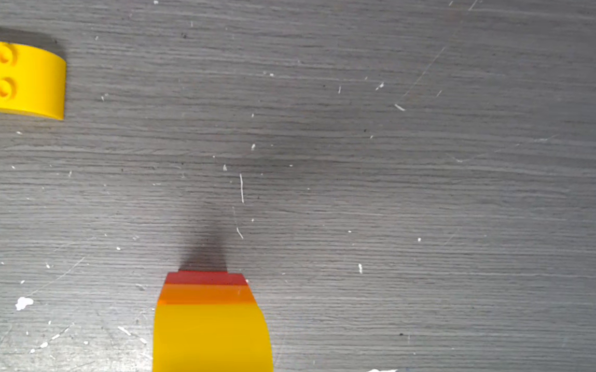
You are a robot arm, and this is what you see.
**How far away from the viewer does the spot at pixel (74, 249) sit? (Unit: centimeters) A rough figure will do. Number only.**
19

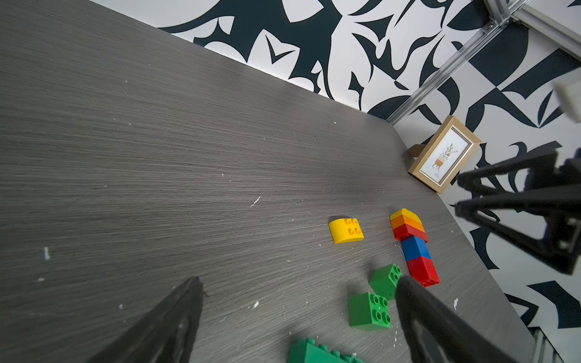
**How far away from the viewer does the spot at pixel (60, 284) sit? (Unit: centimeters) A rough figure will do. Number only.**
15

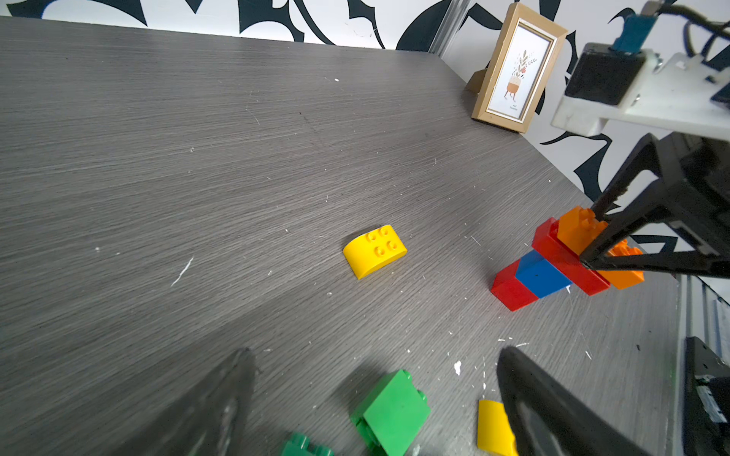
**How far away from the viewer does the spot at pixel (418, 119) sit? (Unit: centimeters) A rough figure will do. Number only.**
47

